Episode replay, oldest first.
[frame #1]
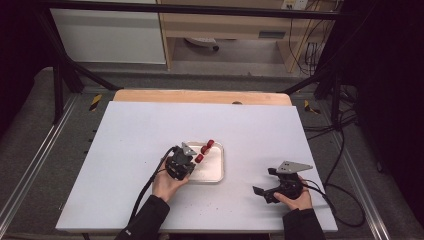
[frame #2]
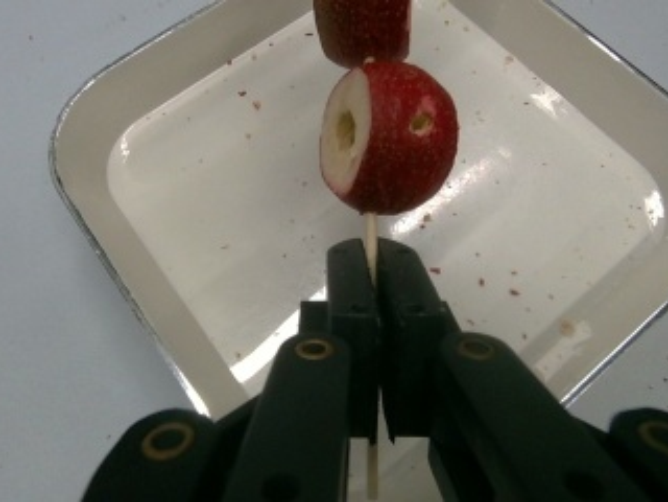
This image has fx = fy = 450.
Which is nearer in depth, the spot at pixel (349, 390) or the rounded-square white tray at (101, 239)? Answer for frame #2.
The spot at pixel (349, 390) is closer.
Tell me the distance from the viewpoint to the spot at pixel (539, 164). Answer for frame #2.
The camera is 5.5 inches from the spot at pixel (539, 164).
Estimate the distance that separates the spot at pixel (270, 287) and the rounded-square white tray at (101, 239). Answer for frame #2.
I get 1.8 inches.
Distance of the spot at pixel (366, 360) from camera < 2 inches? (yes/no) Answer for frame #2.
no
